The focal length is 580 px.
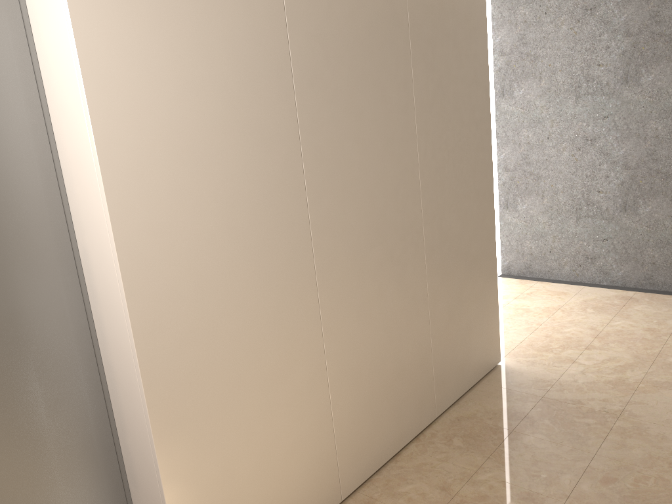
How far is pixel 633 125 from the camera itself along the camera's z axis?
14.8ft

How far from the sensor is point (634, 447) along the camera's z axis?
8.89ft

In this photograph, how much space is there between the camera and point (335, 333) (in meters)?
2.41

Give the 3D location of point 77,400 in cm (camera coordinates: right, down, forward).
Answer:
(-80, 46, 180)

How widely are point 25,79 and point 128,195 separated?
16.7 inches

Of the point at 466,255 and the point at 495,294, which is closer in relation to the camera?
the point at 466,255

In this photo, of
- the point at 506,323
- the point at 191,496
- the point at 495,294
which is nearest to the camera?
the point at 191,496

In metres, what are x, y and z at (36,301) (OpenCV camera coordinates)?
(-0.86, 0.14, 1.67)

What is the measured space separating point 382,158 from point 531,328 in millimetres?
2234

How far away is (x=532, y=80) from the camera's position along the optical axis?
4.92 meters

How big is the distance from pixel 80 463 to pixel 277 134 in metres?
1.26

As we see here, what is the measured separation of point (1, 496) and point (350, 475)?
4.63 feet

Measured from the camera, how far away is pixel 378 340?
8.70 ft

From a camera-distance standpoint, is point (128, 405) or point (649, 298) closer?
point (128, 405)

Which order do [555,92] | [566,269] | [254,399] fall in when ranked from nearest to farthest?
[254,399] → [555,92] → [566,269]

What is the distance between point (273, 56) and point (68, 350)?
1.18 m

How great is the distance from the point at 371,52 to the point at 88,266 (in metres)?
1.44

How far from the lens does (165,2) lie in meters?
1.70

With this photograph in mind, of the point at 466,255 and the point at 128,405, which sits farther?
the point at 466,255

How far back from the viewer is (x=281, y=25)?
206cm

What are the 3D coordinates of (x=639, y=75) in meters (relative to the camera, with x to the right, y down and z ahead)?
(2.29, -1.34, 4.40)

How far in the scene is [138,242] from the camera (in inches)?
66.6

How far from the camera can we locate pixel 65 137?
166 cm
